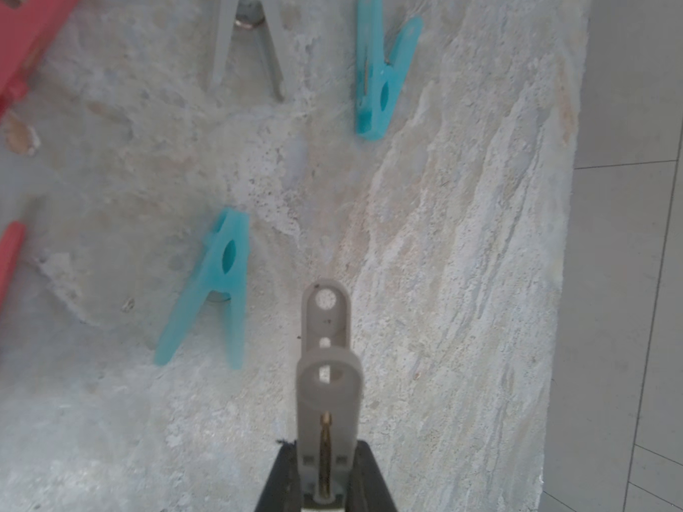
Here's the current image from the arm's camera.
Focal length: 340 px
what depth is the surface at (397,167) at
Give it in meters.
0.174m
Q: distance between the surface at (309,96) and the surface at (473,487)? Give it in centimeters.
27.4cm
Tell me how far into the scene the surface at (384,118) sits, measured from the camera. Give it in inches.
5.9in
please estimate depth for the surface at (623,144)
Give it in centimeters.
31.4cm
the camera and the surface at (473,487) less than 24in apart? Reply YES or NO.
YES
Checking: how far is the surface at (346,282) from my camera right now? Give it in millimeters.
164mm
